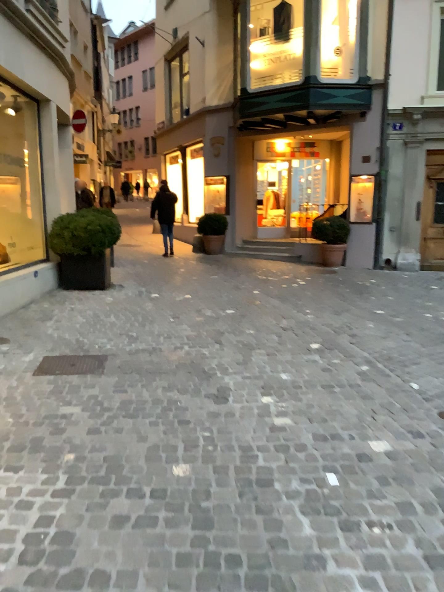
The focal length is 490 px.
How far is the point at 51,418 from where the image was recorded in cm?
292

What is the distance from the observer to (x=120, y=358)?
13.4 feet

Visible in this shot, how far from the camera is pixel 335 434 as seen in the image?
2799mm

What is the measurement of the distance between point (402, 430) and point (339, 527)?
1.05 m

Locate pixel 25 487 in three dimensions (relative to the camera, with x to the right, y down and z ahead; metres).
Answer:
(-0.88, 0.89, 2.21)

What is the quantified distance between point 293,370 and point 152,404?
4.10 feet

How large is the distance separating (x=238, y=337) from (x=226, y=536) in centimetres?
291

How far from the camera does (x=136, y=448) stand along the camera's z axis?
2590 mm

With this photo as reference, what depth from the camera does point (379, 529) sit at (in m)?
1.98

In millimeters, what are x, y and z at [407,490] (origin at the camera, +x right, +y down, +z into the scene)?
(848, 916, 2250)

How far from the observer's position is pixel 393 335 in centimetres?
489

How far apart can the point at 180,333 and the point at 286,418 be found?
2.08m

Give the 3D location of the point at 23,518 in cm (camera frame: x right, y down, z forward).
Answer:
(-80, 92, 200)

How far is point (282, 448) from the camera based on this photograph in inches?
104

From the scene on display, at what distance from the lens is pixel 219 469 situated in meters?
2.42

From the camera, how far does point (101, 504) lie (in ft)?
6.90

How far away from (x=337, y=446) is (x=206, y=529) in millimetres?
991

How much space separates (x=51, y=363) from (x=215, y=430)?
172 cm
